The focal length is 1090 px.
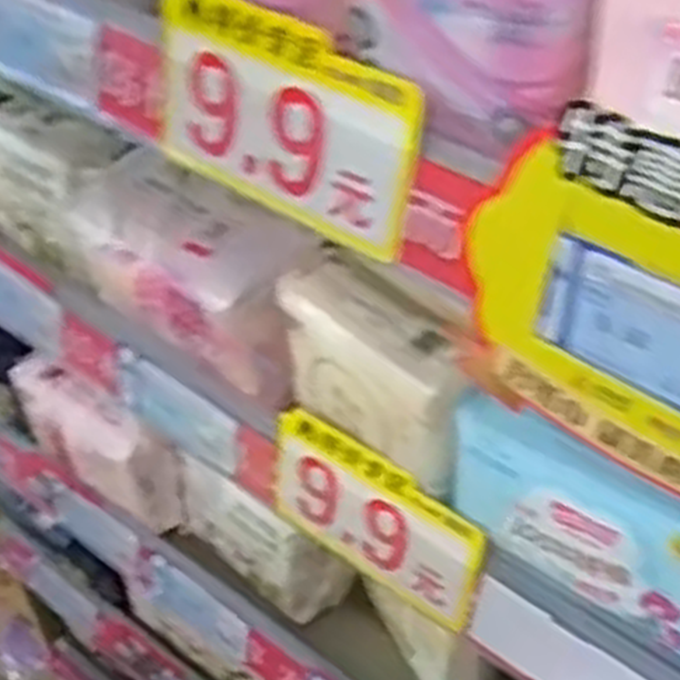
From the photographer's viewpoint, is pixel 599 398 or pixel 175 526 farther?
pixel 175 526

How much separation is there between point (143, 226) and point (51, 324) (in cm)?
14.4

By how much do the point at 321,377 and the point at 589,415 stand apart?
0.18 metres

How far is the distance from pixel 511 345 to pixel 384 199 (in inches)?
2.62

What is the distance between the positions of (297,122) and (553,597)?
0.22 metres

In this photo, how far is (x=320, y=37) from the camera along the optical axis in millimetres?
367

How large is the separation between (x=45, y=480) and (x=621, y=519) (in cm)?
52.9

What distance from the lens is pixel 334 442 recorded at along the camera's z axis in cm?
50.6

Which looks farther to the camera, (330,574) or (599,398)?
(330,574)

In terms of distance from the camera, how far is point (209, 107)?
41.4 centimetres

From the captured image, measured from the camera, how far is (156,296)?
528 mm

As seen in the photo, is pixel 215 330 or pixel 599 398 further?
pixel 215 330

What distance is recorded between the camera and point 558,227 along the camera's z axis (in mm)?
321

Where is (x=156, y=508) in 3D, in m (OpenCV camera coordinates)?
(-0.127, 0.117, 0.765)

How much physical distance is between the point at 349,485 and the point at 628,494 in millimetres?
153

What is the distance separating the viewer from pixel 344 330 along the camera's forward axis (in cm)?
47.9

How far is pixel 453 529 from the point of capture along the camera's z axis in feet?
1.56

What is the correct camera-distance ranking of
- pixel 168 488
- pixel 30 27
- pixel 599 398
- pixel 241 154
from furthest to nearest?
pixel 168 488, pixel 30 27, pixel 241 154, pixel 599 398

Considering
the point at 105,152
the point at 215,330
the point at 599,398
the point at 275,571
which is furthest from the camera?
the point at 275,571

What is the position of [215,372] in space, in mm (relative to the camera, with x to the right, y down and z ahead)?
(-61, 16, 544)

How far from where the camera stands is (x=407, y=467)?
0.48 m

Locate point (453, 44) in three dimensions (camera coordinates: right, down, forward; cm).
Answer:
(3.4, -8.9, 33.3)

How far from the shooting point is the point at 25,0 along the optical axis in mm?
469
